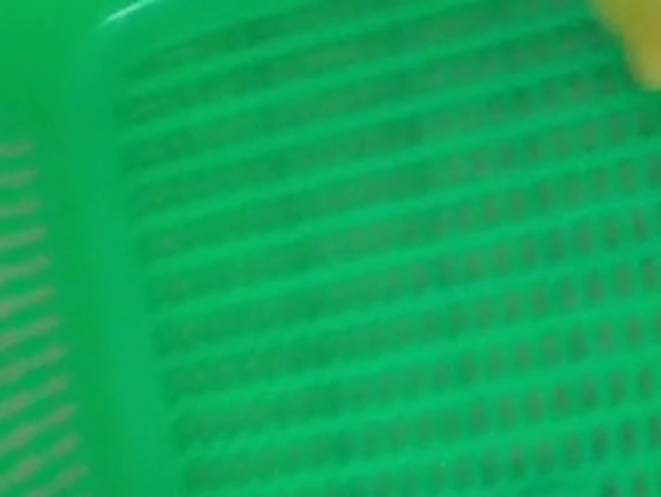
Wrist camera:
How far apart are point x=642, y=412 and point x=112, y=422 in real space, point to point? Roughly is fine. 13 centimetres.
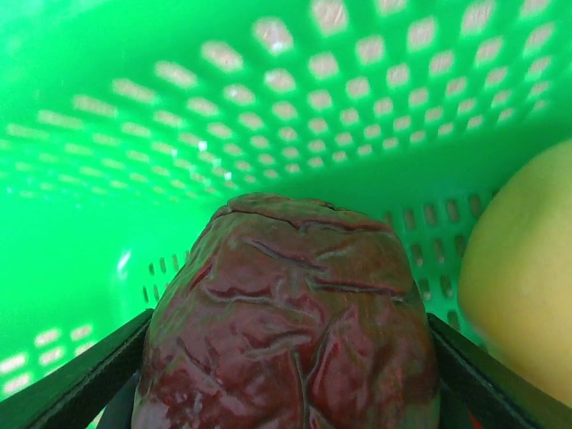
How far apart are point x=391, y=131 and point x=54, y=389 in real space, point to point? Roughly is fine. 9 centimetres.
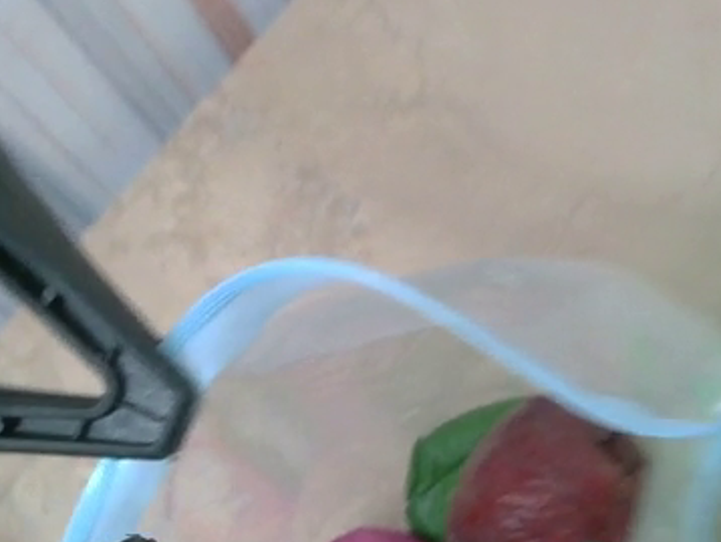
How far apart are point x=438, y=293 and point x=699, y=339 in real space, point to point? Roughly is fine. 15 centimetres.
